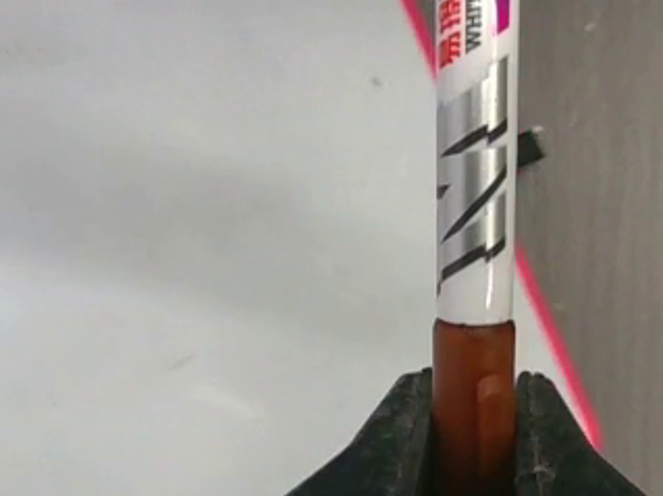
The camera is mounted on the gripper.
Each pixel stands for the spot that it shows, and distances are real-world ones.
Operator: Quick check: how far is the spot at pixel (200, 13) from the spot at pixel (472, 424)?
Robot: about 240 mm
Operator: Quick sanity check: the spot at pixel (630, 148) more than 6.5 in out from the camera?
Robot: yes
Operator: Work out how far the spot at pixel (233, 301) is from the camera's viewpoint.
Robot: about 299 mm
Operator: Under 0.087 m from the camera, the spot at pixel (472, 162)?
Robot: no
